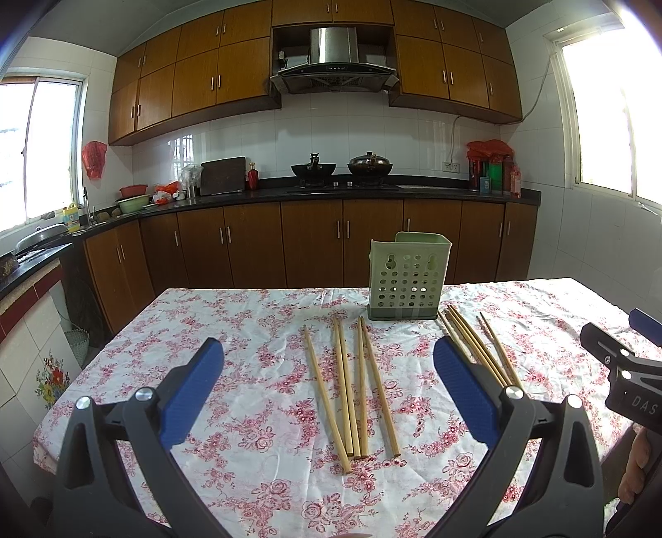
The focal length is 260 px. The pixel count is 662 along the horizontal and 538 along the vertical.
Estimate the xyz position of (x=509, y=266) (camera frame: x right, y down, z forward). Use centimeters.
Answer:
(140.9, -2.6, 163.5)

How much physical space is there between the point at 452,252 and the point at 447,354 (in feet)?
5.611

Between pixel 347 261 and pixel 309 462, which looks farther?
pixel 347 261

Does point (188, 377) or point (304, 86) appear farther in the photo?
point (304, 86)

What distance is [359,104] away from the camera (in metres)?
1.767

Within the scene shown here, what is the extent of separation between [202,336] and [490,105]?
2269 millimetres

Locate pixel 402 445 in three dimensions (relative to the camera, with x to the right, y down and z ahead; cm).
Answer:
(7.5, 18.0, 20.8)

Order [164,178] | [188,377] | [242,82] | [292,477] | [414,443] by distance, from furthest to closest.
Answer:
[164,178] > [242,82] > [414,443] > [292,477] > [188,377]

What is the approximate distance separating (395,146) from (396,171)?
8.63 inches

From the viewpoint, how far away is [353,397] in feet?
0.915

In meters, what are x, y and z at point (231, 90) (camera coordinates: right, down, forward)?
(-0.702, -1.286, 1.387)

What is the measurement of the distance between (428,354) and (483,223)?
1.567 meters

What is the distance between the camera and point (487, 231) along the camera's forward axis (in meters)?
1.541

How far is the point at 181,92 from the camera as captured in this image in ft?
4.452

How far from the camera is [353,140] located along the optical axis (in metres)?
1.876

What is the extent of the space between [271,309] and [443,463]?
0.395m

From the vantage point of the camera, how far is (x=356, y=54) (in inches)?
53.13

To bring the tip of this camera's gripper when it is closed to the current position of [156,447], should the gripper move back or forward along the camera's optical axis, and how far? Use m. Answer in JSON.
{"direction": "back", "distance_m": 0.087}

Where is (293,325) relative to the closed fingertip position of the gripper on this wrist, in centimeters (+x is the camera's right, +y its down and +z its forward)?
(-6.1, 6.2, 30.0)

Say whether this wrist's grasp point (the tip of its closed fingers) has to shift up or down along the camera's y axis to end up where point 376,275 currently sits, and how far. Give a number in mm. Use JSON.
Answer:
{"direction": "up", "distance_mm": 25}

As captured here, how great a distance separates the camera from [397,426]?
0.233 meters

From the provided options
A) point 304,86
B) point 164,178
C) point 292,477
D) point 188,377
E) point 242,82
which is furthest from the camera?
point 164,178

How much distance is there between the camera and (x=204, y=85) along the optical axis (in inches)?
53.30

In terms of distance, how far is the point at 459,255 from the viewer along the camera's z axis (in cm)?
161.3

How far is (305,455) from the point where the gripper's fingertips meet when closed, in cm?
16.7

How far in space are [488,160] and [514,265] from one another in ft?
2.948

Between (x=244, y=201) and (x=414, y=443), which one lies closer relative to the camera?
(x=414, y=443)
